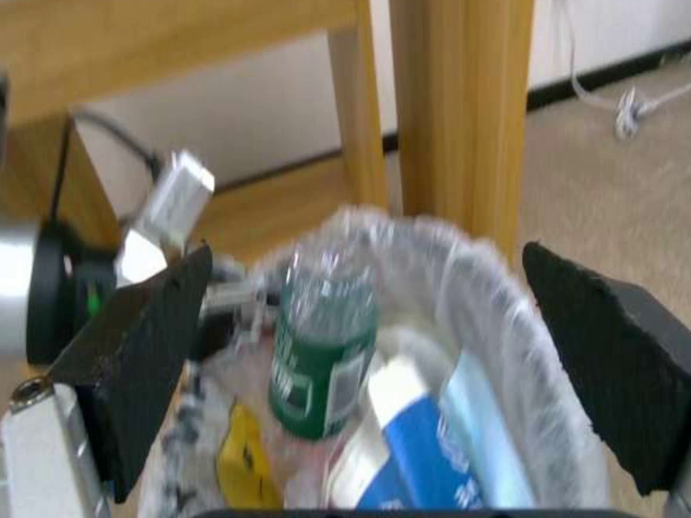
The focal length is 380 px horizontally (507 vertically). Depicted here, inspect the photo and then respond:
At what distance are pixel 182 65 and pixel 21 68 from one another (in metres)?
0.157

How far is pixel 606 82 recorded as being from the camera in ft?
3.543

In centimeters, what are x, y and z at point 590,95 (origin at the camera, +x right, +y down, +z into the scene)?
(69.5, -34.8, 108.3)

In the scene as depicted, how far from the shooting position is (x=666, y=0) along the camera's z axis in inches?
39.66

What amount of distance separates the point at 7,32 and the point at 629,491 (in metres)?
0.783

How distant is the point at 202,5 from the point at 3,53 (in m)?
0.199

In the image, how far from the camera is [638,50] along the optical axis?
105.5 centimetres

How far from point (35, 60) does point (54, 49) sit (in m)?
0.022

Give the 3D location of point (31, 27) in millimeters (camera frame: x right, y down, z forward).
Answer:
(-313, -173, 370)

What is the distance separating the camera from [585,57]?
3.417ft

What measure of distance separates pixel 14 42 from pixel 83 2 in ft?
0.250

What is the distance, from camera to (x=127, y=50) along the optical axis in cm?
39.5

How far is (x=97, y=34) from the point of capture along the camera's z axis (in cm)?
38.4

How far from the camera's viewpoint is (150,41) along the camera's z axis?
39.7 cm

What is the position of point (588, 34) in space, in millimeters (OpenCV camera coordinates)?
(646, -450, 1015)

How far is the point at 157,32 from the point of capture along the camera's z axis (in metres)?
0.396

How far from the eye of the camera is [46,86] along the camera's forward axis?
0.392 meters
